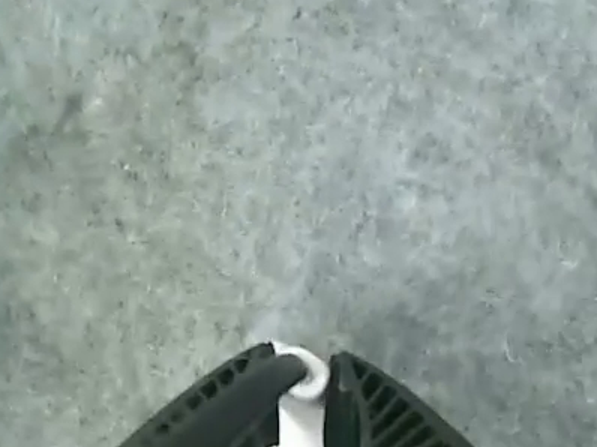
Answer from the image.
**How far apart are the point at x=366, y=291 and the point at x=375, y=413 in real space, point to point?**
5.2 cm

**dist the point at x=350, y=281 to the point at x=179, y=357?**
4.5 cm

**How far away from the viewer does the point at x=350, y=281 sit?**
16.3 cm

**Is it more than 20 cm from the camera to the point at x=375, y=413?**
no

**is the camera less than 11 cm away from the point at x=366, y=291**
no

**How far is the point at x=299, y=102 from where the picture was taken?**
16.9 cm

